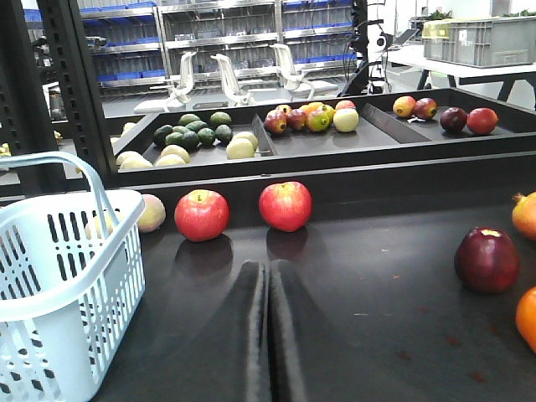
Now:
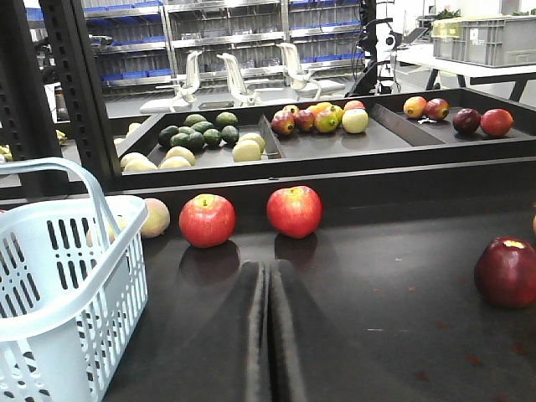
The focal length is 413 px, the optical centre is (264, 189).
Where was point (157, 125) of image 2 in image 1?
[152, 124]
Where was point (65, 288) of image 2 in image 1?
[65, 280]
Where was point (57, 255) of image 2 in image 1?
[57, 248]
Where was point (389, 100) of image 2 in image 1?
[378, 100]
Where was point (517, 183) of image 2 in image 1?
[499, 178]
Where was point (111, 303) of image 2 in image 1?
[111, 290]
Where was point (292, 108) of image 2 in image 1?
[285, 108]
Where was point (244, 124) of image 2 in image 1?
[238, 123]
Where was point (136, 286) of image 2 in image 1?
[134, 276]
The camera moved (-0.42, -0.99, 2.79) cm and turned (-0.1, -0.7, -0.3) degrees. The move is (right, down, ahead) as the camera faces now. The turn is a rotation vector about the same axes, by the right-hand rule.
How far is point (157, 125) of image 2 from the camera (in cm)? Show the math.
In image 1: (152, 124)
Lens distortion: small
Corrected for the turn = (152, 124) rotated by (0.1, 0.7, 0.3) degrees = (158, 123)
Parallax in y = 123 − 125 = -2 px, too small to triangulate
Depth by eye ≈ 145.9 cm
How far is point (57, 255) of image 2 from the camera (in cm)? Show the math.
In image 1: (57, 248)
Lens distortion: small
Corrected for the turn = (57, 248) rotated by (0.1, 0.7, 0.3) degrees = (63, 246)
Parallax in y = 246 − 255 = -9 px, too small to triangulate
Depth by eye ≈ 60.1 cm
